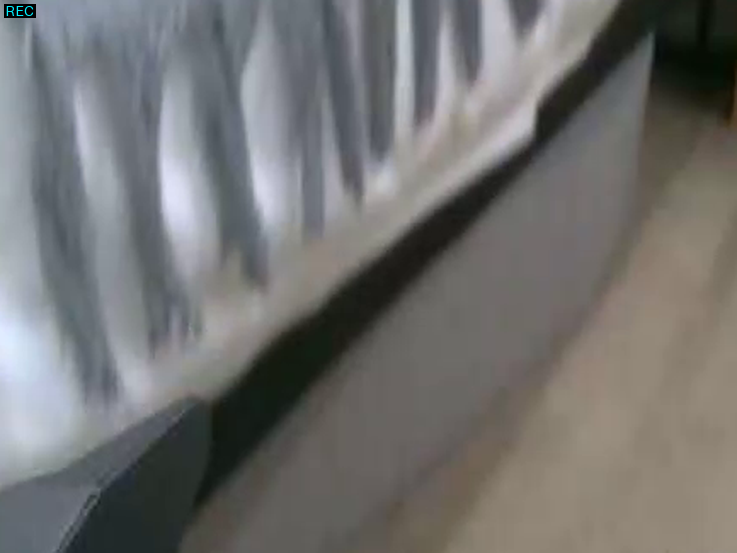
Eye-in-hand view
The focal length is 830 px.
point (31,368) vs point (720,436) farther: Point (720,436).
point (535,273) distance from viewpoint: 0.894 metres.
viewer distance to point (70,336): 0.296 metres.
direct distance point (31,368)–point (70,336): 0.015 metres.
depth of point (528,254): 0.872 metres.
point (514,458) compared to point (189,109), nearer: Point (189,109).
